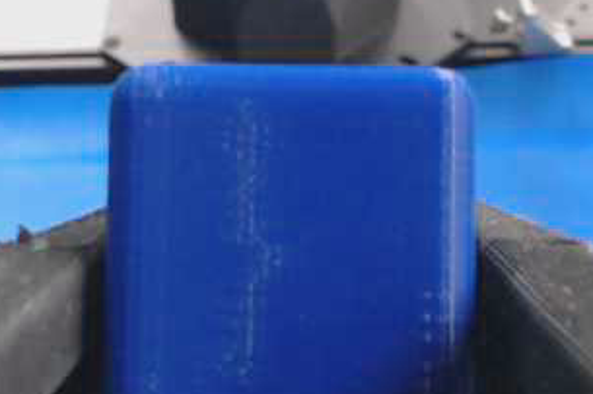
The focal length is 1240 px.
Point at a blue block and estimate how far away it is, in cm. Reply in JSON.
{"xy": [292, 276], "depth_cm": 13.1}
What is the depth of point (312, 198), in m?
0.131
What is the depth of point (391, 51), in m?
0.651
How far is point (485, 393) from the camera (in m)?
0.141
